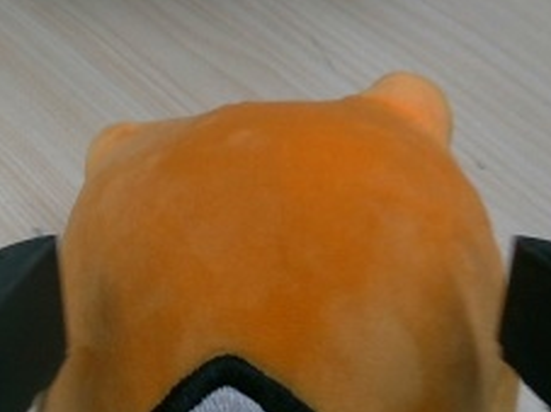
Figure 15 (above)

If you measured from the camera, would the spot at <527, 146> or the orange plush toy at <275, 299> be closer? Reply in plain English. Measured from the camera, the closer of the spot at <527, 146> and the orange plush toy at <275, 299> is the orange plush toy at <275, 299>.
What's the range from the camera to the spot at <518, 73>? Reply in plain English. The spot at <518, 73> sits 27.8 cm from the camera.
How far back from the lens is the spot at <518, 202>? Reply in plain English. Seen from the camera, the spot at <518, 202> lies at a depth of 24.2 cm.
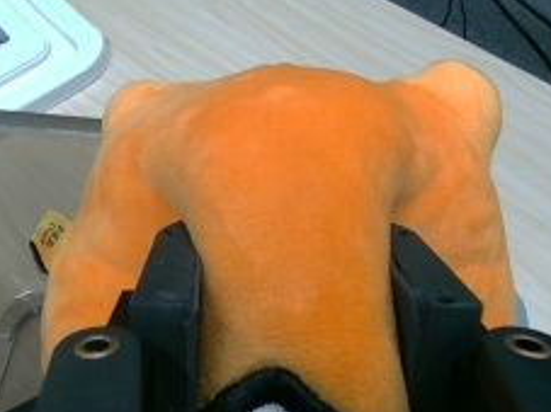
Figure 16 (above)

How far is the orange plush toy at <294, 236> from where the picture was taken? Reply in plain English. The distance between the lens and the orange plush toy at <294, 236> is 8.0 cm.
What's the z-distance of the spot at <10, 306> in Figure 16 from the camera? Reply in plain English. The spot at <10, 306> in Figure 16 lies at roughly 29.0 cm from the camera.
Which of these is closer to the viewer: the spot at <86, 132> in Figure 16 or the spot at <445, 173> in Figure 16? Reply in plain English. Of the two, the spot at <86, 132> in Figure 16 and the spot at <445, 173> in Figure 16, the one nearest the camera is the spot at <445, 173> in Figure 16.
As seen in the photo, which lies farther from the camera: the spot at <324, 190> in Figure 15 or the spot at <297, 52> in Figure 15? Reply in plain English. Of the spot at <324, 190> in Figure 15 and the spot at <297, 52> in Figure 15, the one farther from the camera is the spot at <297, 52> in Figure 15.
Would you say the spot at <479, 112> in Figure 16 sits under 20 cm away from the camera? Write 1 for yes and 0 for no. 1
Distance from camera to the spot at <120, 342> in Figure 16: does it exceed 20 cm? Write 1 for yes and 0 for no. 0
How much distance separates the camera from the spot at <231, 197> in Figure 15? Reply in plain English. The photo places the spot at <231, 197> in Figure 15 at a depth of 9.0 cm.
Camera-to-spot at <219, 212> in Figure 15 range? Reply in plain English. The distance between the camera and the spot at <219, 212> in Figure 15 comes out to 8.9 cm.
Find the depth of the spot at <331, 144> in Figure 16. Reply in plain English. Seen from the camera, the spot at <331, 144> in Figure 16 lies at a depth of 8.8 cm.
